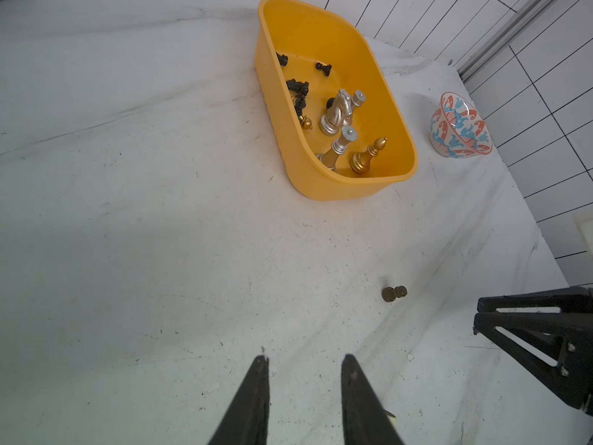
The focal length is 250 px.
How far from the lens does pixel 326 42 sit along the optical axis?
36.8 centimetres

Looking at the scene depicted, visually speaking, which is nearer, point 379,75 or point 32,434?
point 32,434

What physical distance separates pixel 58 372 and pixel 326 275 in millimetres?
214

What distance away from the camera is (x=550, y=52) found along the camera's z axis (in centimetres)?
53.5

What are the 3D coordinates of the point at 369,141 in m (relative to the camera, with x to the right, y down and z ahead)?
(0.103, -0.107, 0.359)

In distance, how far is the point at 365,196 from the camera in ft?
1.062

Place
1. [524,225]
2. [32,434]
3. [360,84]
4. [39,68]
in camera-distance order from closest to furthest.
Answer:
1. [32,434]
2. [39,68]
3. [360,84]
4. [524,225]

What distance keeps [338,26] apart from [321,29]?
0.93 inches

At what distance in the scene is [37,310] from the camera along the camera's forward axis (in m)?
0.169

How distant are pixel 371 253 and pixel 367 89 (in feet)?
0.709

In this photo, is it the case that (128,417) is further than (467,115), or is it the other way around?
(467,115)

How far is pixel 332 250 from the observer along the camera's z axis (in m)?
0.284

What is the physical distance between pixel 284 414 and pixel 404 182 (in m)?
0.318

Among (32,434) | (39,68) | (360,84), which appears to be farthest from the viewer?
(360,84)

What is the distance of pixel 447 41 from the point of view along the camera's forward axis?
1.900ft

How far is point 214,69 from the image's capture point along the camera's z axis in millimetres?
303

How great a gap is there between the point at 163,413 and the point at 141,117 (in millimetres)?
234

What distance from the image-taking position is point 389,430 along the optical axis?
0.063m

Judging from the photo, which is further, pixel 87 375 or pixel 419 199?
pixel 419 199

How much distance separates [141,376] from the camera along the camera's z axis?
179 mm

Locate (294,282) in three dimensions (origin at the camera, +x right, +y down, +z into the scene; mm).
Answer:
(-1, 55, 251)

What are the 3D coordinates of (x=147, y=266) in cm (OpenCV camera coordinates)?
(-11.8, 3.3, 20.4)

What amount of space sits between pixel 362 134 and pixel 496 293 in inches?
11.86
